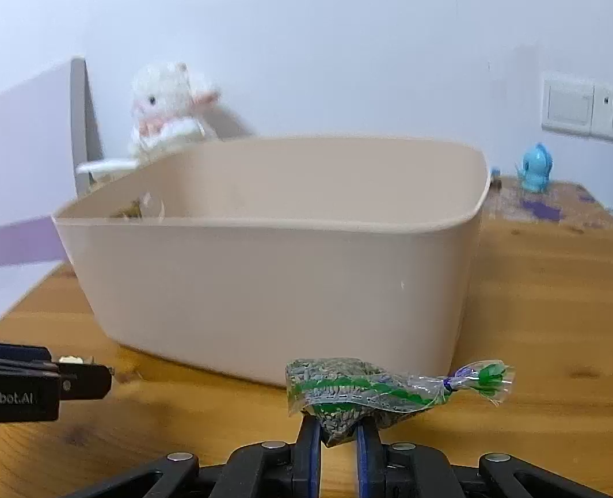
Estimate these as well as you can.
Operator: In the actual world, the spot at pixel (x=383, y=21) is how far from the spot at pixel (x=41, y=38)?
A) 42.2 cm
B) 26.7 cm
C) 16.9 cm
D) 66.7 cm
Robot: D)
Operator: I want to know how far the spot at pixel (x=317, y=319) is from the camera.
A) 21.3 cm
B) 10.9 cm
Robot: A)
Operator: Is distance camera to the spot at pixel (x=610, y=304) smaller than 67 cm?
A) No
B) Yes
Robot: B)
